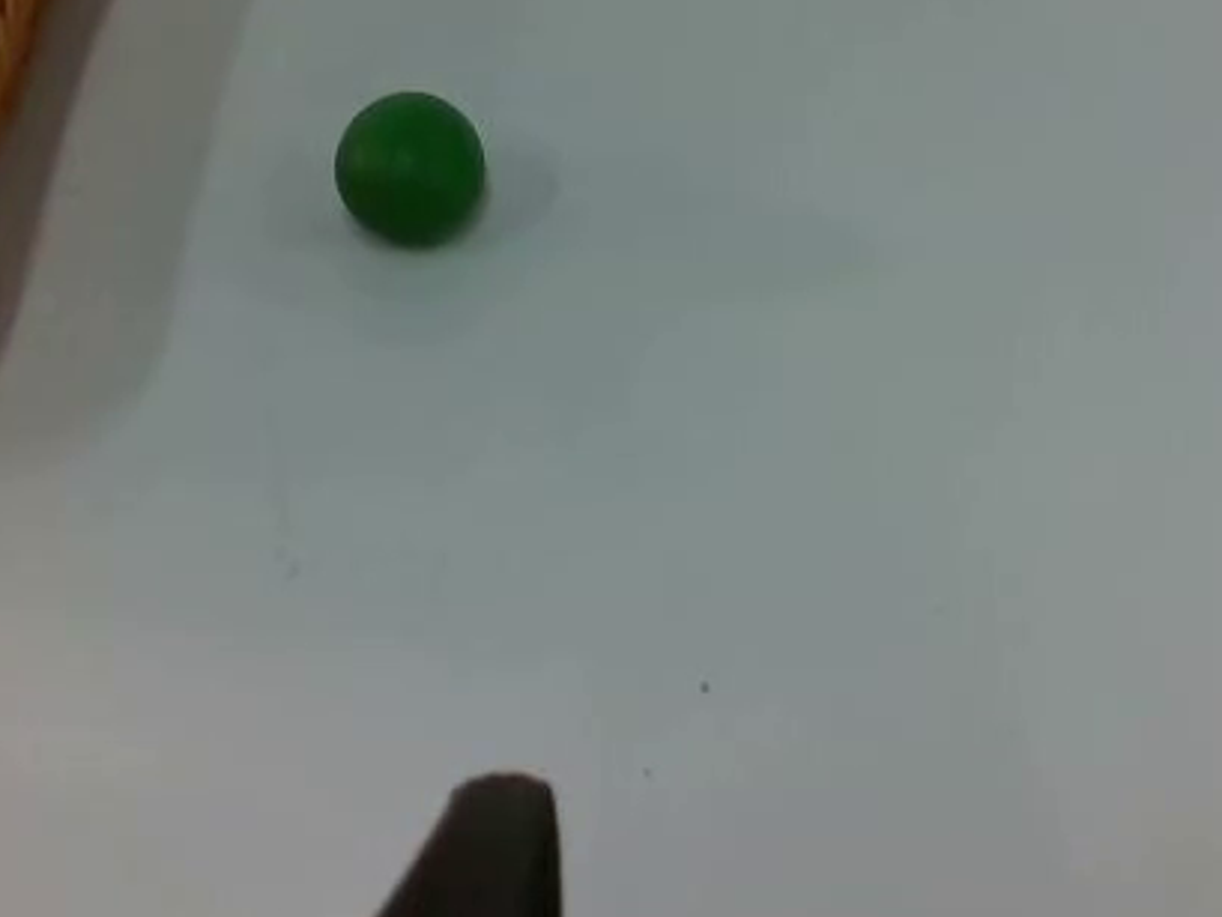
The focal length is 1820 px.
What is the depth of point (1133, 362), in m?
0.51
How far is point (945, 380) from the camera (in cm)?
50.7
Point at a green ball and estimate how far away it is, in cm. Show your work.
Pixel: (407, 171)
Edges: (357, 114), (469, 226)
Size in pixels = √((469 - 357)² + (226 - 114)²) = 158 px
True size ≈ 4.6 cm
Distance = focal length · true size / size in pixels = 1820 · 4.6 / 158 = 53.0 cm
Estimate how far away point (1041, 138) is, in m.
0.57
